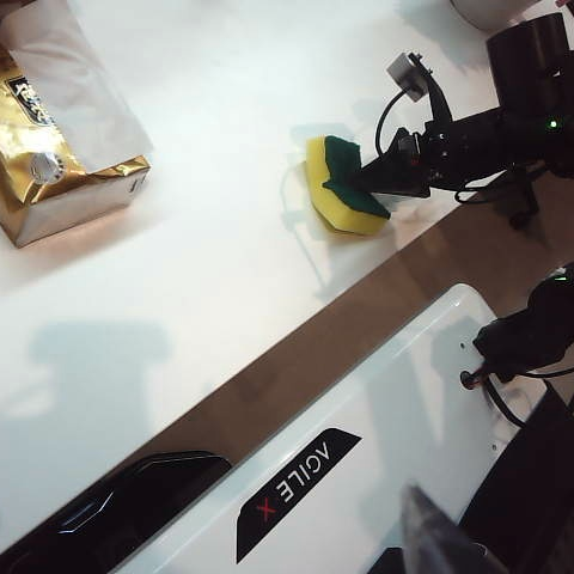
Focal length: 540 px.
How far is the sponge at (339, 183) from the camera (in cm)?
54.5
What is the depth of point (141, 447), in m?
0.380
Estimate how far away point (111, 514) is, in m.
0.936
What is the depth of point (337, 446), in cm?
45.8
